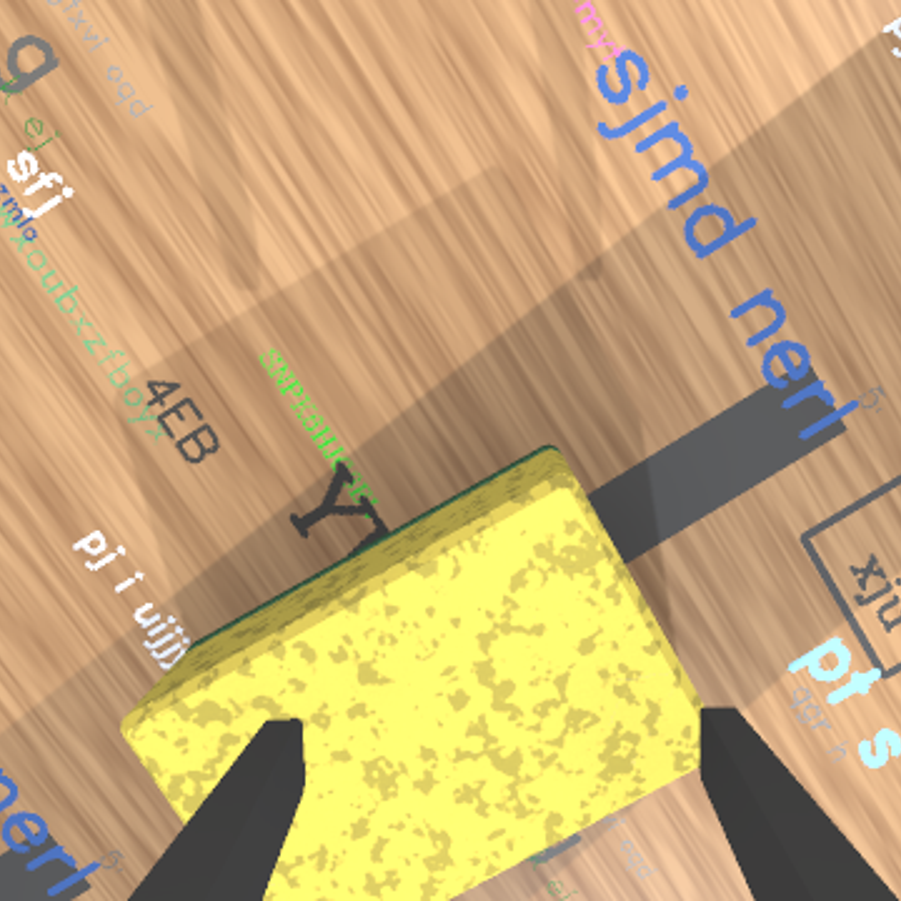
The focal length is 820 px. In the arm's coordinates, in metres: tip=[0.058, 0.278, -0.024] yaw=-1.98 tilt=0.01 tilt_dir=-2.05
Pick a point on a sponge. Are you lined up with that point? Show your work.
Sponge: at (439, 694)
Spot straight below the gripper: (500, 706)
Gap right in the picture ≈ -0.011 m
Gap up in the picture ≈ 0.003 m
Picture right, in the arm's axes = (cos(yaw), sin(yaw)) = (cos(-1.98), sin(-1.98)) = (-0.398, -0.917)
Picture up, in the arm's axes = (-sin(yaw), cos(yaw)) = (0.917, -0.398)
Move = gap right · picture right + gap up · picture up = -0.011 · (-0.398, -0.917) + 0.003 · (0.917, -0.398) = (0.007, 0.009) m
Goal = tip + move = (0.058, 0.278) + (0.007, 0.009) = (0.065, 0.287) m
Distance to move = √(0.007² + 0.009²) = 0.011 m
Lined up (within 0.02 m)? 0.011 < 0.02, so yes
